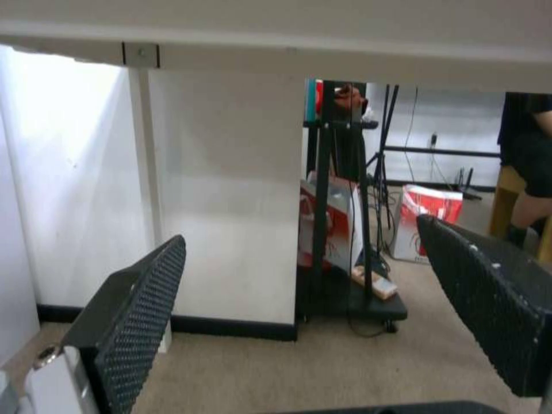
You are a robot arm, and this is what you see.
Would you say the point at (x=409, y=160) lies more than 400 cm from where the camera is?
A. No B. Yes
A.

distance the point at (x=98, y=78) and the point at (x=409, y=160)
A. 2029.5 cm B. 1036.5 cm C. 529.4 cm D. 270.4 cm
D.

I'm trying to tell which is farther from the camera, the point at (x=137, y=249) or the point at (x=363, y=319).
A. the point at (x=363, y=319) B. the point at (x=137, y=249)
A.

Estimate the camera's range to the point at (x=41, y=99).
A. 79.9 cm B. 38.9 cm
A.

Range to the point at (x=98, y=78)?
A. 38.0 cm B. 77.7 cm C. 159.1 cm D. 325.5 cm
B.

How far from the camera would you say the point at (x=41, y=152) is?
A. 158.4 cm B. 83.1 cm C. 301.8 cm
B.

